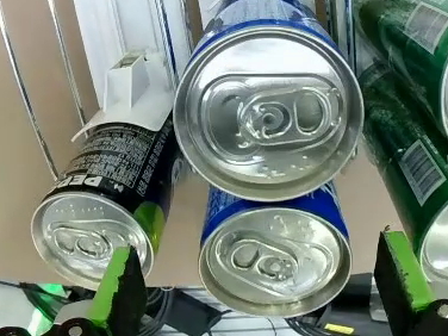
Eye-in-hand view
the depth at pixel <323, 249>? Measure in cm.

13.7 cm

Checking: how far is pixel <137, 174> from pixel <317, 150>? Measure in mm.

81 mm

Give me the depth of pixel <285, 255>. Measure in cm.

13.7 cm

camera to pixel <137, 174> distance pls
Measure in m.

0.171 m

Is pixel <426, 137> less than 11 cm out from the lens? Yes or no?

no

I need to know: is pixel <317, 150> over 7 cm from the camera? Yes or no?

yes

